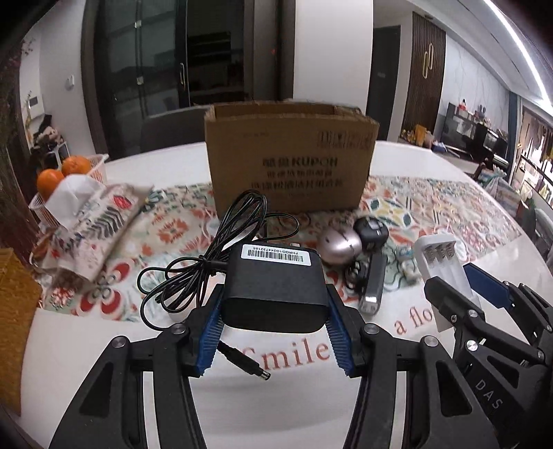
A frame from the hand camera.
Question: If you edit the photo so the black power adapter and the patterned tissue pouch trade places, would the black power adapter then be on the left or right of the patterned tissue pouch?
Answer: Left.

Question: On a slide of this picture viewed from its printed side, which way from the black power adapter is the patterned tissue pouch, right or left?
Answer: Left.

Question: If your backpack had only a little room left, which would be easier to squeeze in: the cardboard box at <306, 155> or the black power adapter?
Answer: The black power adapter.

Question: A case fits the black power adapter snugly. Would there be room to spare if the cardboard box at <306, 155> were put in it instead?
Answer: No.

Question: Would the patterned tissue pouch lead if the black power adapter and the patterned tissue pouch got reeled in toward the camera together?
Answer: No.

